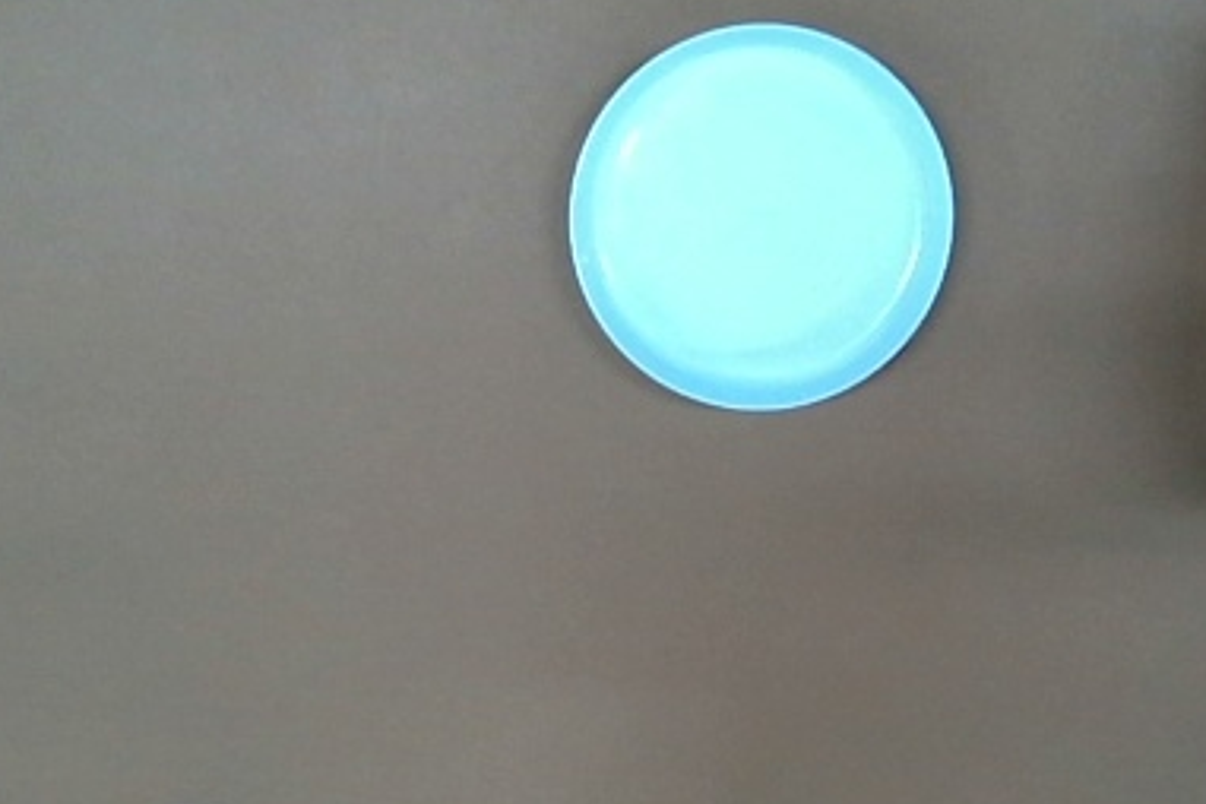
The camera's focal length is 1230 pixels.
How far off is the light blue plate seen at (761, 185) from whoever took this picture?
60.1 cm

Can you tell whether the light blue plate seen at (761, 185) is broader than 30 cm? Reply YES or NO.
NO

